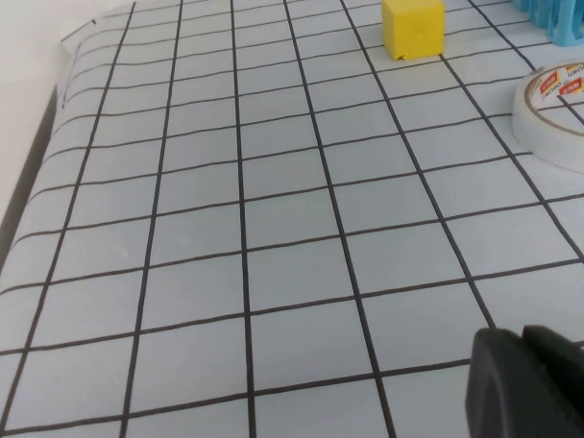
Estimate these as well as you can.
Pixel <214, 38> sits 546mm from the camera.
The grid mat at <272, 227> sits 322mm from the camera.
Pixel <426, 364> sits 240mm from the camera.
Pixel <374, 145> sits 374mm from the camera.
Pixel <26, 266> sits 321mm from the camera.
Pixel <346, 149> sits 375mm from the camera.
